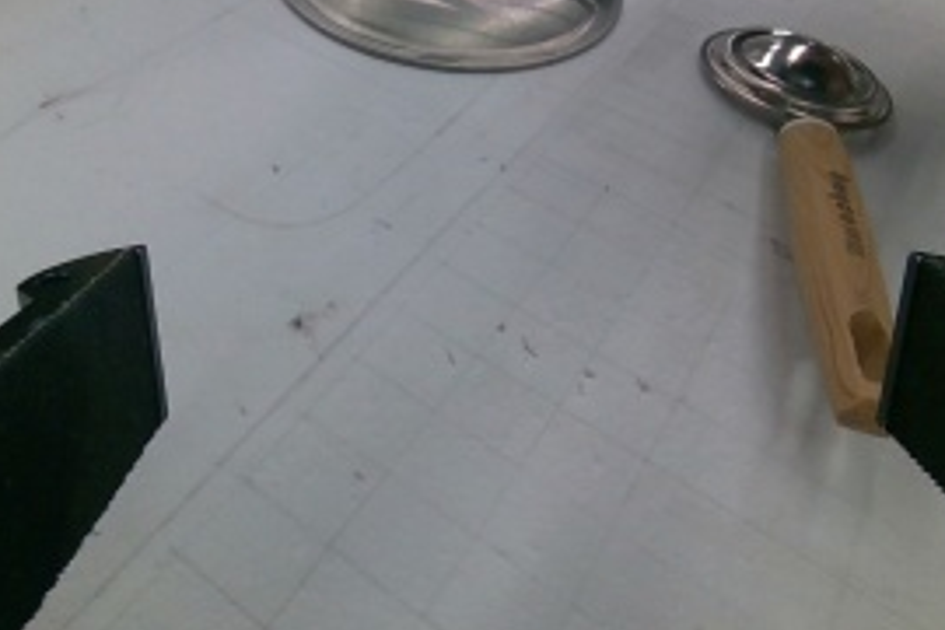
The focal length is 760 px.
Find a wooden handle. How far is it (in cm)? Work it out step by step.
Location: (845, 288)
Endpoints: (803, 284), (881, 266)
Size in pixels = sqrt((881 - 803)**2 + (284 - 266)**2) = 80 px
Real size ~ 2.1 cm
Depth = focal length * real size / size in pixels = 760 * 2.1 / 80 = 19.9 cm
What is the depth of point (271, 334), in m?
0.19
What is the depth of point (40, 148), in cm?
22.9
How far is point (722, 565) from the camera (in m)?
0.17
